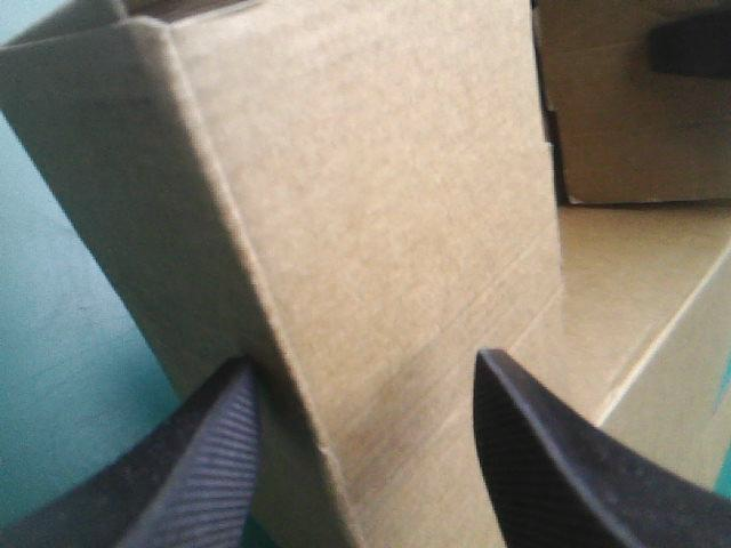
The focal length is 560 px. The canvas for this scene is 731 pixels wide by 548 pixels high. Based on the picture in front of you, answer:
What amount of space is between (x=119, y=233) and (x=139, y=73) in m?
0.064

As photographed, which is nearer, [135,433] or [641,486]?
[641,486]

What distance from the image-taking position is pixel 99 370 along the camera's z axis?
0.340 m

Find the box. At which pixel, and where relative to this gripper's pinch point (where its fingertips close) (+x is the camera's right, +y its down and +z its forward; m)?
[377,228], offset (0.002, -0.035, 0.000)

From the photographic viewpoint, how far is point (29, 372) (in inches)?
12.82

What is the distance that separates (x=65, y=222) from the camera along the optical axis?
0.364 metres

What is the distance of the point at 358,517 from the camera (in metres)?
0.130

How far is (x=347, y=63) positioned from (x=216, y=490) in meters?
0.078

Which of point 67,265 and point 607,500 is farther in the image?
point 67,265

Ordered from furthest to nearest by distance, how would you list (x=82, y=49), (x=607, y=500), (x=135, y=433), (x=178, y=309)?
(x=135, y=433) > (x=178, y=309) > (x=82, y=49) > (x=607, y=500)

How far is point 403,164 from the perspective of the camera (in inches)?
4.89

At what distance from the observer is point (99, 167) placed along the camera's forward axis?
0.123 meters

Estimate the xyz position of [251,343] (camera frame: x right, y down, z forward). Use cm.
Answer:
(-2.2, 2.0, 11.4)

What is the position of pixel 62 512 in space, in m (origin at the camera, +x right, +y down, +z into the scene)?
(-0.035, 0.031, 0.067)

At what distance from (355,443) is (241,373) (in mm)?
35

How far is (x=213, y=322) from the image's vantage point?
0.414 ft

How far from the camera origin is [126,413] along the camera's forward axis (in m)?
0.336

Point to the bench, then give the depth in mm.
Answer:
(57, 344), 336 mm

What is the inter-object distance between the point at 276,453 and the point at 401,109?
9.1cm
